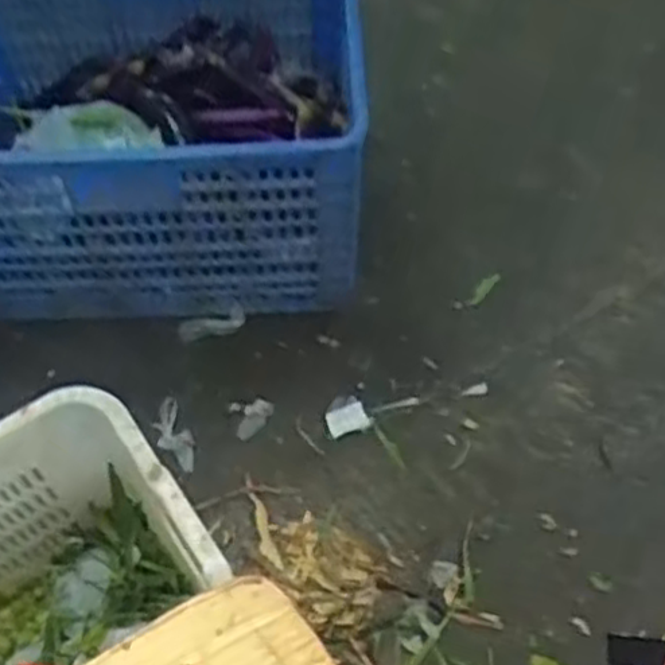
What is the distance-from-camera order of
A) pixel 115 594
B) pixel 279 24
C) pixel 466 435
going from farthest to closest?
1. pixel 279 24
2. pixel 466 435
3. pixel 115 594

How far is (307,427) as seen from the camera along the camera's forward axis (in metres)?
1.269

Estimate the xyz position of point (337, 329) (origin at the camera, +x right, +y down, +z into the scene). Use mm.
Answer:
(7, -4, 1356)

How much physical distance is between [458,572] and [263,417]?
345 millimetres

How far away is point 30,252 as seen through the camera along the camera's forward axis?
1.237 m

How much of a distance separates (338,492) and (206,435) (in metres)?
0.217

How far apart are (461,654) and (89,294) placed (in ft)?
2.365

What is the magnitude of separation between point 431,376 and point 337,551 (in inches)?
11.97

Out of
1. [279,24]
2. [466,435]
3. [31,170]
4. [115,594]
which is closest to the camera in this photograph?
[115,594]

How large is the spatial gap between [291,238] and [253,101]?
30.1cm

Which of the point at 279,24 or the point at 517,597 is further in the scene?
the point at 279,24

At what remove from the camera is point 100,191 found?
1142 mm

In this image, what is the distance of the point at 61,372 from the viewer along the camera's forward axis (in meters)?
1.378

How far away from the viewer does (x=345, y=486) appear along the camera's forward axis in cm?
121.9

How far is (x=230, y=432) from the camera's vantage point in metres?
1.298

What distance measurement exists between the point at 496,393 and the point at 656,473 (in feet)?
0.786

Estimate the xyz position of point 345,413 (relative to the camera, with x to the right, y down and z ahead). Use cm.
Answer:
(1.8, 11.6, 128.3)

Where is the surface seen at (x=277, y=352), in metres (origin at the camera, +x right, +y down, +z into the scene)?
(-0.081, 0.030, 1.345)

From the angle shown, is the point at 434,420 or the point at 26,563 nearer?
the point at 26,563

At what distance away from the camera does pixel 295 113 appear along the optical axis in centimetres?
140.6

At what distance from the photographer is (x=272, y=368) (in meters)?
1.363

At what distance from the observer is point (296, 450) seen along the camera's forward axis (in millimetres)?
1256

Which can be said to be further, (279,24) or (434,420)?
(279,24)
